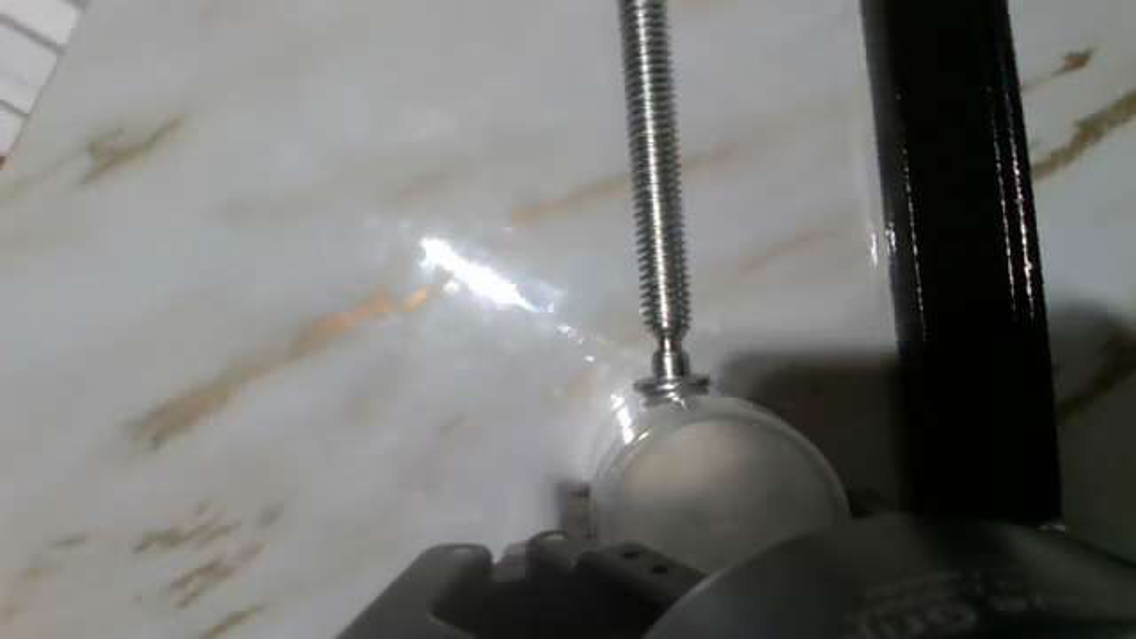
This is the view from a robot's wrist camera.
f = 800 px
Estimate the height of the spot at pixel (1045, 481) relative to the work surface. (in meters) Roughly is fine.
0.02m

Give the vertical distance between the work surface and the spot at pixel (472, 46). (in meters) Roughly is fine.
0.00m

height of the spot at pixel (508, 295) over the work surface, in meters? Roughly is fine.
0.00m

